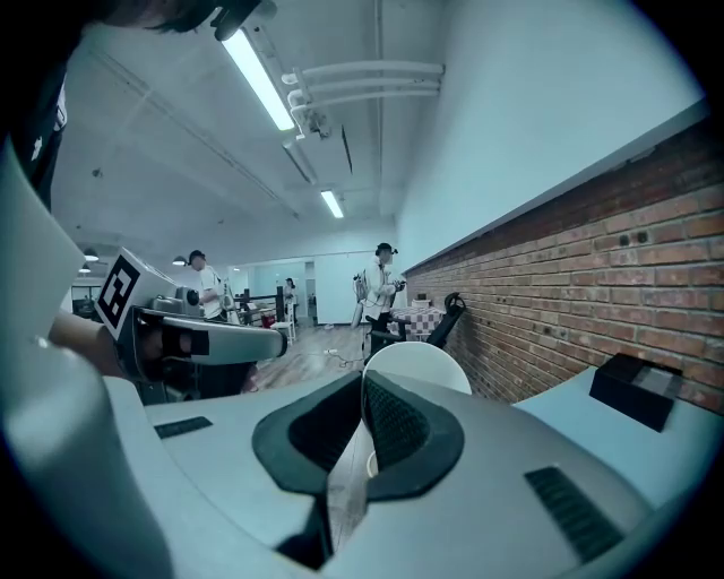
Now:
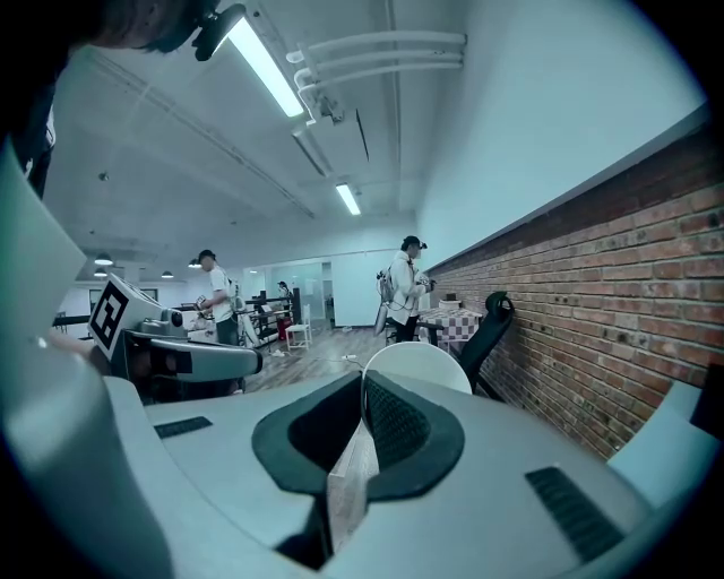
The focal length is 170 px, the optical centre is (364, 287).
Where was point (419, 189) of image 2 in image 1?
[399, 196]
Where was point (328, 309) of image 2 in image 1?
[311, 307]
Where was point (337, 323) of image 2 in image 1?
[320, 321]
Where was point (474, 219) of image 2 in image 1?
[439, 231]
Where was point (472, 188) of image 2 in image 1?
[438, 204]
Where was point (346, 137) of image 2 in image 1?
[332, 150]
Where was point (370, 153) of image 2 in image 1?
[353, 164]
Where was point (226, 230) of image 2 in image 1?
[212, 227]
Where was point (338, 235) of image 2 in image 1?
[322, 237]
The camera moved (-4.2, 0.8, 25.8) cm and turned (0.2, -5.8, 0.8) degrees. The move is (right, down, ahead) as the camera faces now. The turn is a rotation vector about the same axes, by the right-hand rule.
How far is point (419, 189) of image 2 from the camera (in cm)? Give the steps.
Match in image 1: (399, 196)
Lens distortion: too large to triangulate
Estimated depth ≈ 321.9 cm
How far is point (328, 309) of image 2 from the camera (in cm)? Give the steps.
Match in image 1: (311, 307)
Lens distortion: small
Without the rotation = (311, 307) rotated by (-0.2, 5.8, -0.8) degrees = (330, 308)
Shift in x = 330 - 328 = 2 px, too small to triangulate
Estimated depth ≈ 500.3 cm
